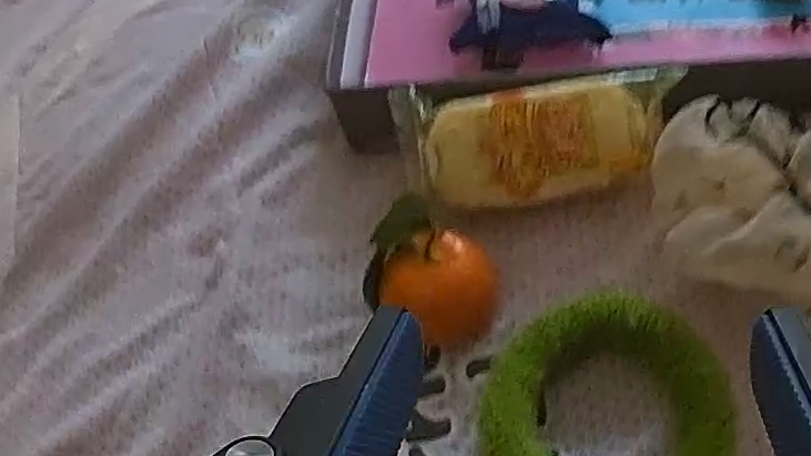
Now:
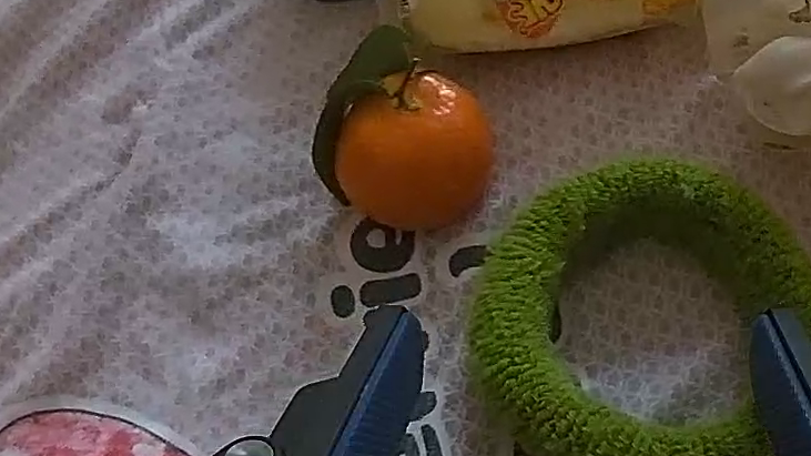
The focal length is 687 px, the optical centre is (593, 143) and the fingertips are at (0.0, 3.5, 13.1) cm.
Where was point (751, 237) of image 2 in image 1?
[679, 353]
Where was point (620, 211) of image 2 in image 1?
[585, 334]
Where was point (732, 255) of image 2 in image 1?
[665, 366]
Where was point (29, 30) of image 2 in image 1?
[116, 170]
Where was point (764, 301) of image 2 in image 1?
[688, 399]
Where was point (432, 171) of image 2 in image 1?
[450, 302]
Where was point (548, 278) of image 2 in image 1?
[534, 383]
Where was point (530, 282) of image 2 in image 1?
[521, 386]
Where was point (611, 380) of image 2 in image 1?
[581, 454]
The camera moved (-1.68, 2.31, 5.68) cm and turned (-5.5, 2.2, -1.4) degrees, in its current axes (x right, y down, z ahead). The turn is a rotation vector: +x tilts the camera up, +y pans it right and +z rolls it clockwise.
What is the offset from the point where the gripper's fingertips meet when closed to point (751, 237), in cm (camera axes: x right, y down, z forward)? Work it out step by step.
Same point in image 1: (679, 353)
Lens distortion: small
With the camera's turn undone = (679, 353) rotated by (5.5, -2.2, 1.4) degrees = (646, 284)
Disparity in x = 646 - 751 = -105 px
Pixels from centre = 646 - 593 = 53 px
Depth = (focal length * move right - pixels from centre * move ahead) / disparity = (687 * (-1.68) - 53 * 5.68) / (-105) = (-1154.16 - 301.04) / (-105) = -1455.2 / (-105) = 13.9 cm
Right of the camera: about 3.3 cm
Down from the camera: about 2.0 cm
From the fingertips = (right, down, depth) - fingertips = (3.3, 2.0, 13.9) - (0.0, 3.5, 13.1) = (3.3, -1.5, 0.8) cm
Between the fingers? maybe
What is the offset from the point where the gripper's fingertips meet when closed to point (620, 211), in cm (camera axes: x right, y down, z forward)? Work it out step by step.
Same point in image 1: (585, 334)
Lens distortion: small
With the camera's turn undone = (585, 334) rotated by (5.5, -2.2, 1.4) degrees = (555, 264)
Disparity in x = 555 - 620 = -65 px
Pixels from centre = 555 - 593 = -38 px
Depth = (focal length * move right - pixels from centre * move ahead) / disparity = (687 * (-1.68) - (-38) * 5.68) / (-65) = (-1154.16 - (-215.84)) / (-65) = -938.32 / (-65) = 14.4 cm
Right of the camera = (x - centre x) * depth / focal length = (620 - 593) * 14.4 / 687 = 0.6 cm
Down from the camera = (y - centre y) * depth / focal length = (211 - 143) * 14.4 / 687 = 1.4 cm
From the fingertips = (right, down, depth) - fingertips = (0.6, 1.4, 14.4) - (0.0, 3.5, 13.1) = (0.6, -2.1, 1.3) cm
Between the fingers? no
